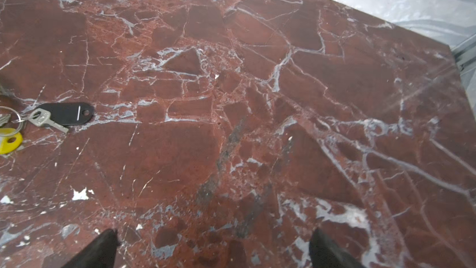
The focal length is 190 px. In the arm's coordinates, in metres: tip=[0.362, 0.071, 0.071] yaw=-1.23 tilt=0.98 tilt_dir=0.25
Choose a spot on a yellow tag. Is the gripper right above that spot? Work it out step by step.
Yellow tag: pixel (2, 142)
Where the gripper would land: (197, 239)
Offset right in the image ≈ -0.161 m
Offset up in the image ≈ 0.067 m
Image right, in the arm's axes = (cos(yaw), sin(yaw)) = (cos(-1.23), sin(-1.23)) = (0.334, -0.942)
Image up, in the arm's axes = (-sin(yaw), cos(yaw)) = (0.942, 0.334)
Move = offset right × image right + offset up × image up = -0.161 × (0.334, -0.942) + 0.067 × (0.942, 0.334) = (0.009, 0.174) m
Target = tip + move = (0.362, 0.071) + (0.009, 0.174) = (0.371, 0.245) m
Length of the move = √(0.009² + 0.174²) = 0.174 m
Lined up (within 0.02 m)? 0.174 ≥ 0.02, so no
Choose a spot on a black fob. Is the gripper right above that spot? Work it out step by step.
Black fob: pixel (67, 113)
Where the gripper would land: (197, 239)
Offset right in the image ≈ -0.121 m
Offset up in the image ≈ 0.096 m
Image right, in the arm's axes = (cos(yaw), sin(yaw)) = (cos(-1.23), sin(-1.23)) = (0.334, -0.942)
Image up, in the arm's axes = (-sin(yaw), cos(yaw)) = (0.942, 0.334)
Move = offset right × image right + offset up × image up = -0.121 × (0.334, -0.942) + 0.096 × (0.942, 0.334) = (0.050, 0.146) m
Target = tip + move = (0.362, 0.071) + (0.050, 0.146) = (0.412, 0.217) m
Length of the move = √(0.050² + 0.146²) = 0.154 m
Lined up (within 0.02 m)? 0.154 ≥ 0.02, so no
